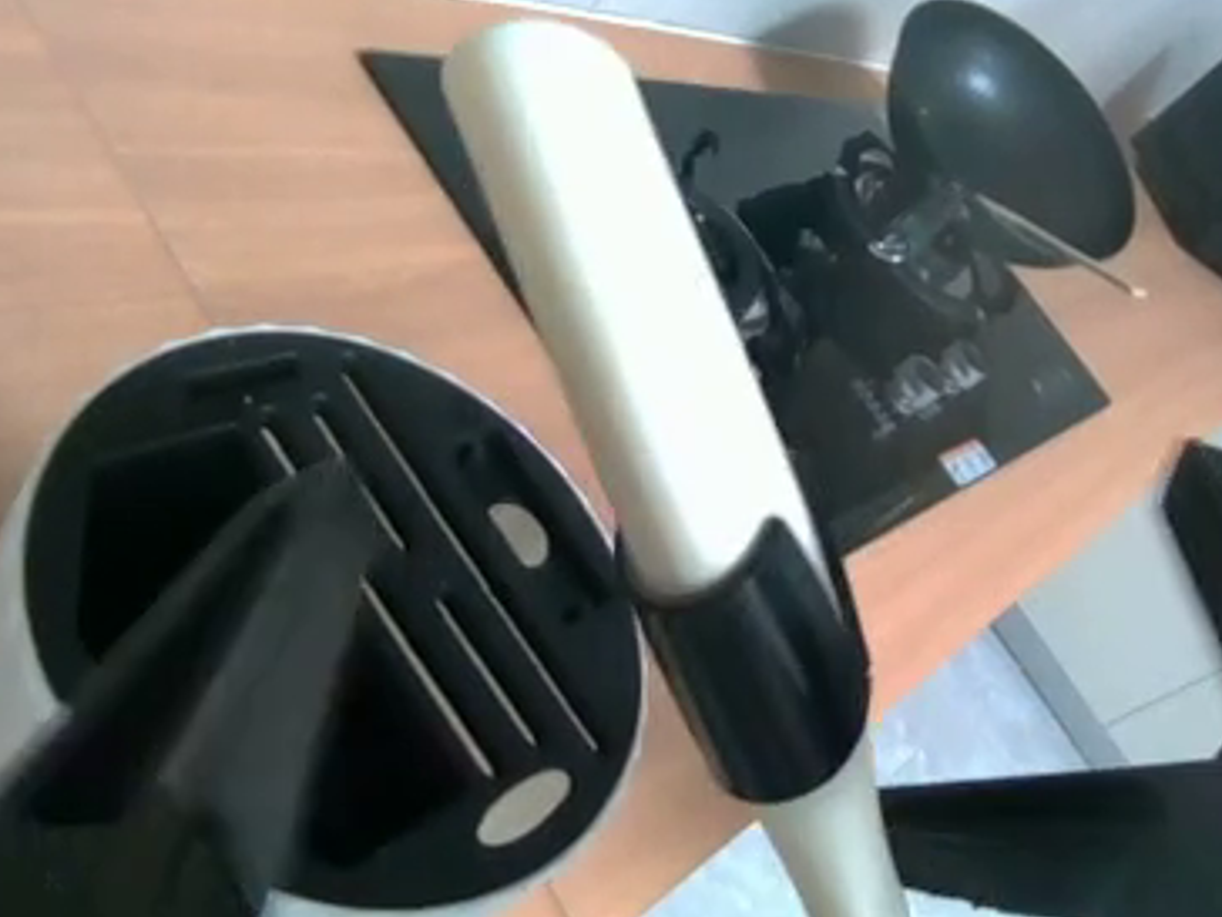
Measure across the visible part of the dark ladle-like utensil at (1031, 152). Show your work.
Actual size ≈ 28.8 cm
Opposite edges: (901, 37), (1127, 237)
Size in the image = √((1127 - 901)² + (237 - 37)²) = 302 px
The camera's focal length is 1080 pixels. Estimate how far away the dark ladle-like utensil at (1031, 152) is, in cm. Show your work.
Depth = focal length × actual size / size in the image = 1080 × 28.8 / 302 = 103.0 cm
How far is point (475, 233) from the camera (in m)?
0.638
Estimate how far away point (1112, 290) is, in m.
1.262
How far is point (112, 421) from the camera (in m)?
0.208
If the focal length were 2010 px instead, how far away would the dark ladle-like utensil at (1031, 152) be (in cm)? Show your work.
Depth = focal length × actual size / size in the image = 2010 × 28.8 / 302 = 191.7 cm
